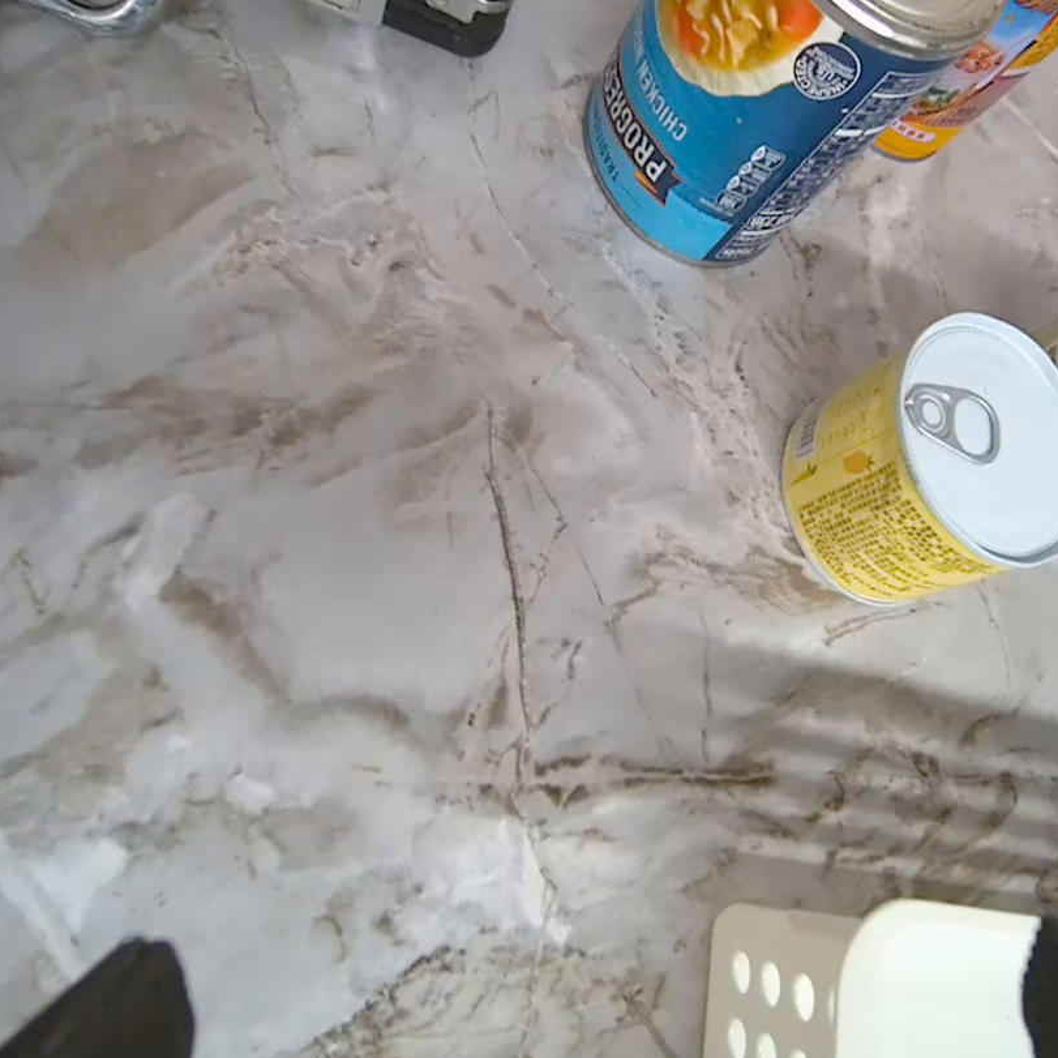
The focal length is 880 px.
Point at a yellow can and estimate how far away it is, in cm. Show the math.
Location: (941, 462)
Edges: (903, 354), (970, 581)
Size in the image = sqrt((970 - 903)^2 + (581 - 354)^2) = 237 px
Physical size ≈ 6.5 cm
Distance = focal length * physical size / size in the image = 880 * 6.5 / 237 = 24.1 cm
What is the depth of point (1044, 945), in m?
0.09
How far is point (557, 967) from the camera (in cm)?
23.4
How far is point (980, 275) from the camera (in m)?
0.37
